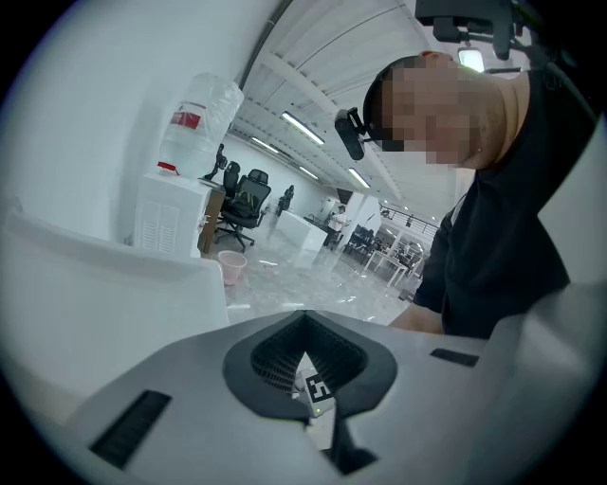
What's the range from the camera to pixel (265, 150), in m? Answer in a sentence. The distance from the camera to pixel (265, 150) is 4.96m.
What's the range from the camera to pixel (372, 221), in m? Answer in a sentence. The distance from the camera to pixel (372, 221) is 5.18m.
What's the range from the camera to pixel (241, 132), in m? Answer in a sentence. The distance from the camera to pixel (241, 132) is 4.65m.
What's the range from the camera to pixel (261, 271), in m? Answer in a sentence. The distance from the camera to pixel (261, 271) is 1.77m.
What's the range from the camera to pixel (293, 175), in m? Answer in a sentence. The distance from the camera to pixel (293, 175) is 5.34m.
